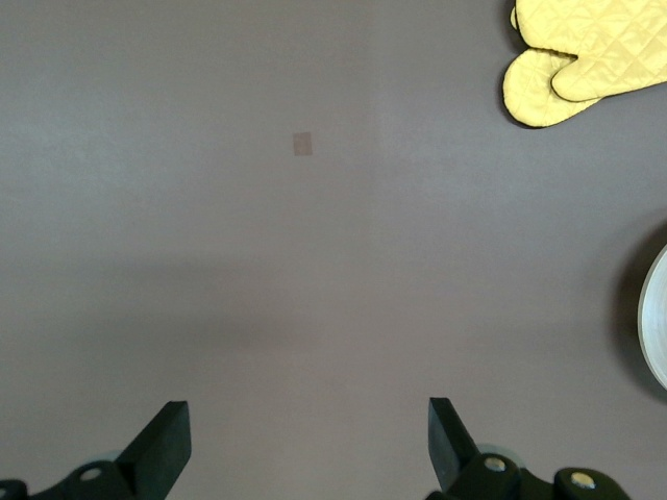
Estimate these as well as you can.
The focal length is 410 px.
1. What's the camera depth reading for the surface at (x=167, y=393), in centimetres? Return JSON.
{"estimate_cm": 57.3}
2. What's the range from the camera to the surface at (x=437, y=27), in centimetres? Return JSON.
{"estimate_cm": 51.6}
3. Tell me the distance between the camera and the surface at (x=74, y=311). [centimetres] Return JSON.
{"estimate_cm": 55.7}
